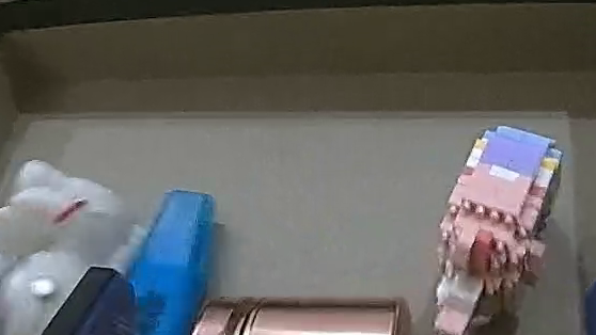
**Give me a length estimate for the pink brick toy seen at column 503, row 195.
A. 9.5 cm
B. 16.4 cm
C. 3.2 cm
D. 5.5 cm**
D

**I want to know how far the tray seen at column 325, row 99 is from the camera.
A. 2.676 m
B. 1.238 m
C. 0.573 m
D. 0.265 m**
D

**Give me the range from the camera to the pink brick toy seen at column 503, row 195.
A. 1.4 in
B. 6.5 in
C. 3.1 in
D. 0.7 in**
B

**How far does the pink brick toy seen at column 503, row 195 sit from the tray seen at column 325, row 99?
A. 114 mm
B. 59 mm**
A

